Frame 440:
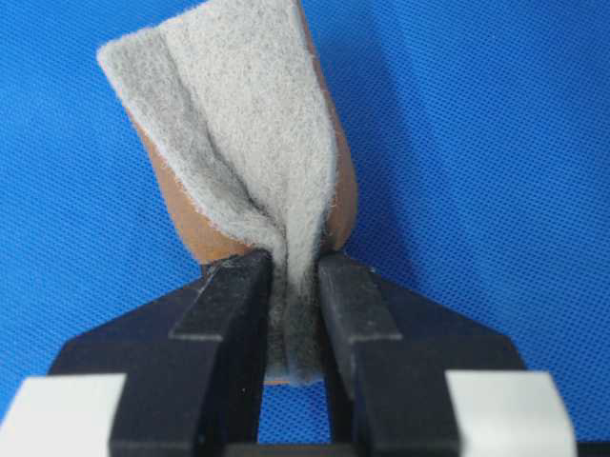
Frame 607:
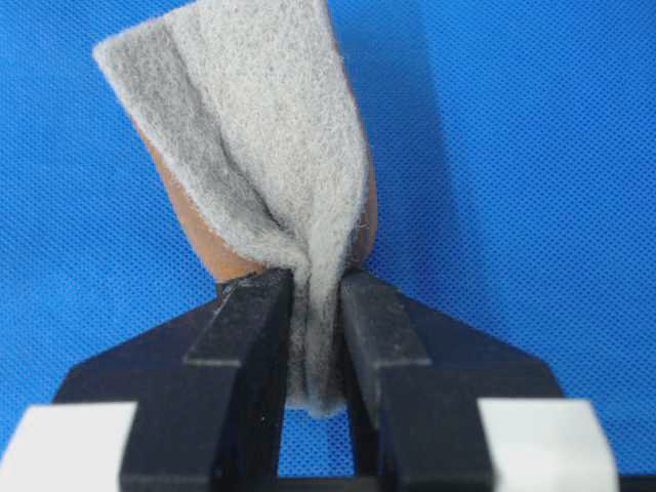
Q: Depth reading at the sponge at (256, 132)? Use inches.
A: 6.1 in.
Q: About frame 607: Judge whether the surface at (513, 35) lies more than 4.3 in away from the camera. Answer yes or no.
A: Yes.
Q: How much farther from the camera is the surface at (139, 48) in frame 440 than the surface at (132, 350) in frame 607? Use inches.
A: 2.6 in.
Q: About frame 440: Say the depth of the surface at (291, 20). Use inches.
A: 6.1 in.
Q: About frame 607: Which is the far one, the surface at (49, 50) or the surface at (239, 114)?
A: The surface at (49, 50).
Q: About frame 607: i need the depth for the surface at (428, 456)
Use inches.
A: 2.6 in.
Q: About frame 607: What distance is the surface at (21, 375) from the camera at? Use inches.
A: 6.6 in.
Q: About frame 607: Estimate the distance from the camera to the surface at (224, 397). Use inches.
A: 2.9 in.
